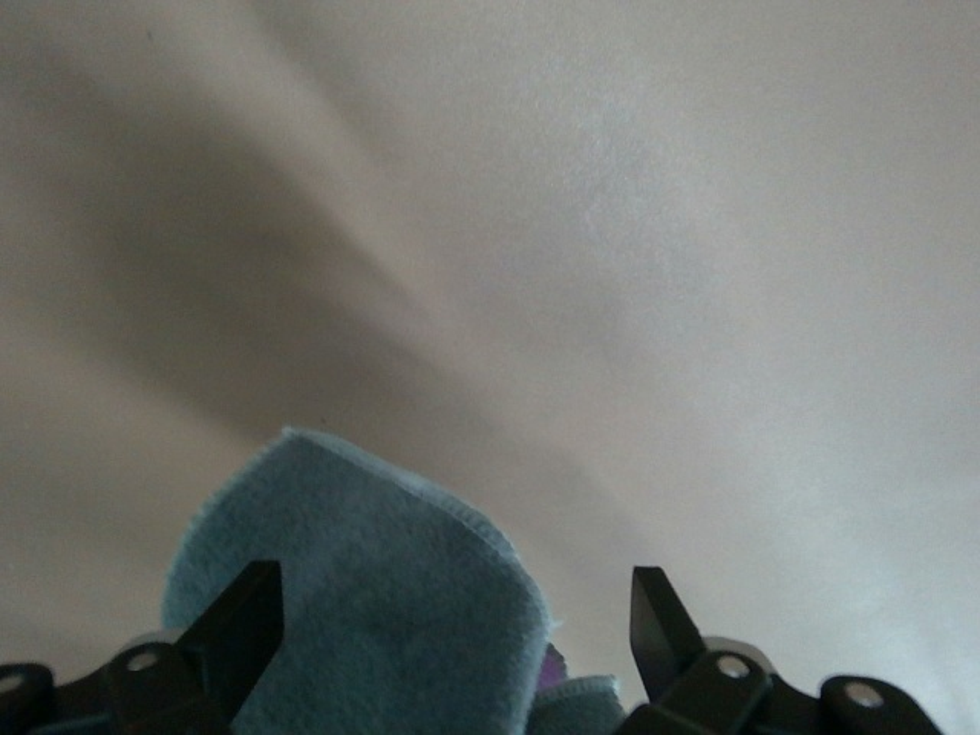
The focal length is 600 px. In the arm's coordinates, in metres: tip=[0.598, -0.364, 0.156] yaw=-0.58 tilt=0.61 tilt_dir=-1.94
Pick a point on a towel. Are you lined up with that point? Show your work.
Towel: at (368, 590)
Spot straight below the gripper: (454, 570)
Offset right in the picture ≈ -0.025 m
Offset up in the picture ≈ -0.006 m
Picture right, in the arm's axes = (cos(yaw), sin(yaw)) = (cos(-0.58), sin(-0.58)) = (0.836, -0.548)
Picture up, in the arm's axes = (-sin(yaw), cos(yaw)) = (0.548, 0.836)
Move = offset right * picture right + offset up * picture up = -0.025 * (0.836, -0.548) + (-0.006) * (0.548, 0.836) = (-0.024, 0.009) m
New position = tip + move = (0.598, -0.364) + (-0.024, 0.009) = (0.574, -0.355) m
Distance to move = sqrt((-0.024)^2 + 0.009^2) = 0.026 m
Lined up (within 0.02 m)? 0.026 >= 0.02, so no
